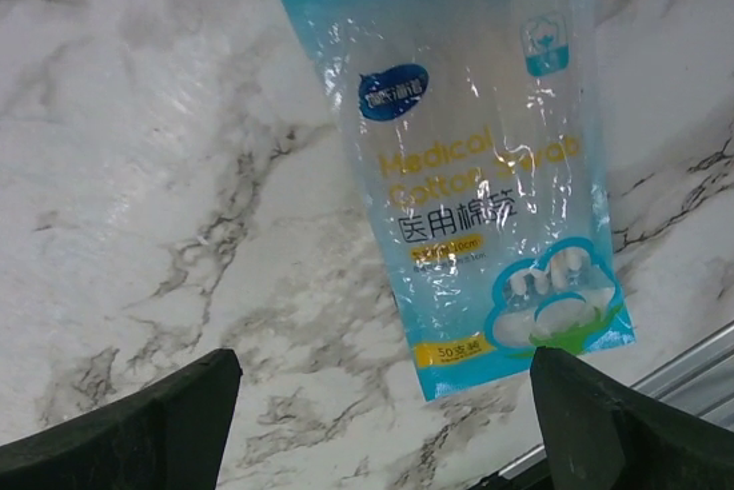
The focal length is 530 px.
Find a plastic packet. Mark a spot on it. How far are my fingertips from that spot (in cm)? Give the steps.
Where the fingertips would meet: at (384, 356), depth ~ 14.9 cm
Plastic packet: at (457, 72), depth ~ 16.6 cm
Forward = object depth - fingertip depth = 16.6 - 14.9 = 1.7 cm
Right of the fingertips ~ 2.2 cm
Down from the fingertips ~ -8.8 cm
Straight-line distance = sqrt(forward**2 + right**2 + down**2) = sqrt(1.7**2 + 2.2**2 + (-8.8)**2) = 9.2 cm
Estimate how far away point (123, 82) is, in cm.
17.7
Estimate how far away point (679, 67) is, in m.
0.18
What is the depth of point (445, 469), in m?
0.31
